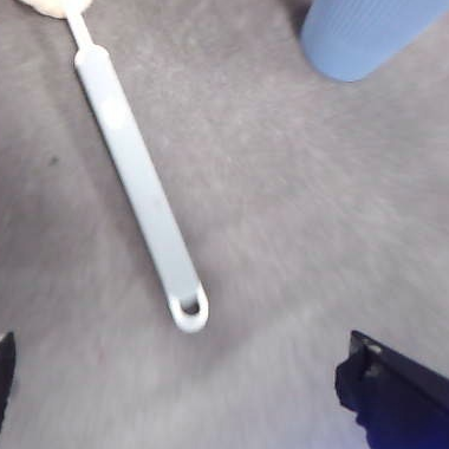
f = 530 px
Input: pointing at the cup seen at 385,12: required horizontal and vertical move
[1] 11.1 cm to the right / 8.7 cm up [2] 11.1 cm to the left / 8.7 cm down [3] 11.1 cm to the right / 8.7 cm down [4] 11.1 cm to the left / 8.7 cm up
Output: [1]
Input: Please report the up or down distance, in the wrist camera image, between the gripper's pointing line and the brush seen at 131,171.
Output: 0.5 cm up
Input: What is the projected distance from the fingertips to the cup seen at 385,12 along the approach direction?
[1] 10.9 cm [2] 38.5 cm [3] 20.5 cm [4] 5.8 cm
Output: [3]
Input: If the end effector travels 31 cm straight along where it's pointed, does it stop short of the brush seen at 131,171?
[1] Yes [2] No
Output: [2]
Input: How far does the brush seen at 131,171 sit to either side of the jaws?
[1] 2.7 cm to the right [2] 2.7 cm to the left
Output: [2]
